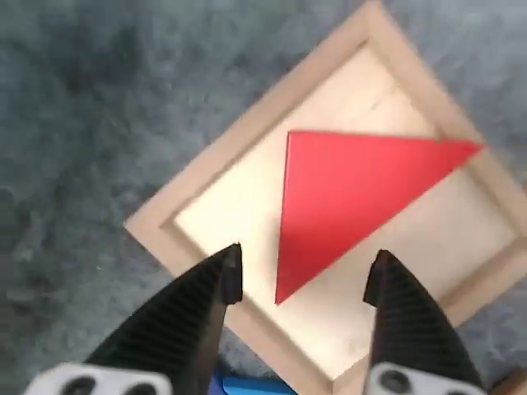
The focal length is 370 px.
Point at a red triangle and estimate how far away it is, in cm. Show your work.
Location: (362, 197)
Edges: (307, 130), (380, 226)
Size in the image = √((380 - 307)² + (226 - 130)²) = 121 px
Physical size ≈ 4.7 cm
Distance = focal length × physical size / size in the image = 370 × 4.7 / 121 = 14.4 cm
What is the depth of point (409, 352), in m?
0.081
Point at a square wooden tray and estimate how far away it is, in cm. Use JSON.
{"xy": [246, 134], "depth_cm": 13.5}
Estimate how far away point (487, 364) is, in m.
0.169
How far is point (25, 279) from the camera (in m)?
0.152
